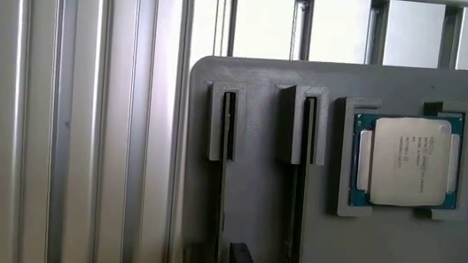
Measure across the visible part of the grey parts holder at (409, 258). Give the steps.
True span ~ 13.8 cm
Opposite edges: (184, 188), (466, 203)
Apparent span = sqrt((466 - 184)**2 + (203 - 188)**2) = 282 px
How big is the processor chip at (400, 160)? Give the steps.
True span ~ 5.1 cm
Opposite edges: (354, 159), (457, 162)
Apparent span = sqrt((457 - 354)**2 + (162 - 159)**2) = 103 px
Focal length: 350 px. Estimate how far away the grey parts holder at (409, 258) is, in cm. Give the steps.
Distance = focal length * true span / apparent span = 350 * 13.8 / 282 = 17.1 cm
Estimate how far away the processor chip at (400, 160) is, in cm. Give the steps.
Distance = focal length * true span / apparent span = 350 * 5.1 / 103 = 17.3 cm
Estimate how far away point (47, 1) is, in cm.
17.4
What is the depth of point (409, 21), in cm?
17.9
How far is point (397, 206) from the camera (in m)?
0.179
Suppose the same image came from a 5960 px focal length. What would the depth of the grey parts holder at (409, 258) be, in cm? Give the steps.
Distance = focal length * true span / apparent span = 5960 * 13.8 / 282 = 291.7 cm
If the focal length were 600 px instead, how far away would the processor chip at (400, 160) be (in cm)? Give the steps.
Distance = focal length * true span / apparent span = 600 * 5.1 / 103 = 29.7 cm
